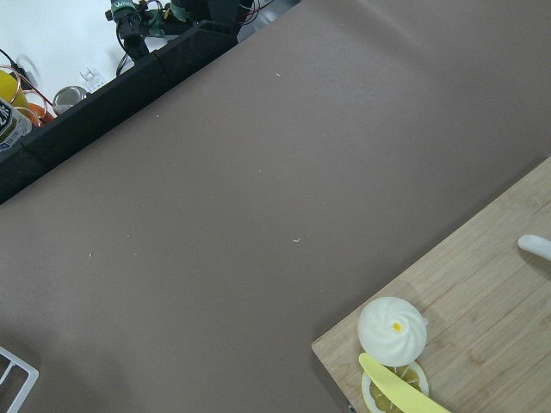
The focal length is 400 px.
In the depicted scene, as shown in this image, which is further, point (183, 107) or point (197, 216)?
point (183, 107)

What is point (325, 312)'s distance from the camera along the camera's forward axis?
39.7 centimetres

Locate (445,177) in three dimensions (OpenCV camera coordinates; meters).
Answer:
(0.183, -0.034, 0.433)

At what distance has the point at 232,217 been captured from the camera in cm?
44.4

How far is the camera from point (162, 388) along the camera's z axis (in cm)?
39.0

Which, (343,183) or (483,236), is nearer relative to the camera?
(483,236)

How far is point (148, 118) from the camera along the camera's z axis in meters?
0.504

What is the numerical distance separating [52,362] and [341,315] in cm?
30.0

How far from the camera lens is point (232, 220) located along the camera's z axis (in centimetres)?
44.3

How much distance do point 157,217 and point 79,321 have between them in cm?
13.5

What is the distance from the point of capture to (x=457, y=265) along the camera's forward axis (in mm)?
385

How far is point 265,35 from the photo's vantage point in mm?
529

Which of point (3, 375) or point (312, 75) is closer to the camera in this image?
point (3, 375)

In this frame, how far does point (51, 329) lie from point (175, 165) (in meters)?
0.221

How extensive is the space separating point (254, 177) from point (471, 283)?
0.248 meters

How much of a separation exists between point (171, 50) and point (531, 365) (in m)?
0.494

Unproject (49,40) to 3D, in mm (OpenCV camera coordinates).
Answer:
(-399, -298, 703)

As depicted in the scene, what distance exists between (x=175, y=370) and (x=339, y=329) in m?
0.166

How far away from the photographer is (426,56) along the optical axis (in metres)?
0.489

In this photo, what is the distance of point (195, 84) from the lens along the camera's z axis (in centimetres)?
51.4

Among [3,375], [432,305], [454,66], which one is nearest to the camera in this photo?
[432,305]

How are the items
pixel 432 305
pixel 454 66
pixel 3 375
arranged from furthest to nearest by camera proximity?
pixel 454 66, pixel 3 375, pixel 432 305

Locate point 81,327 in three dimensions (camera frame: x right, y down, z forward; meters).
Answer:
(-0.204, 0.125, 0.420)
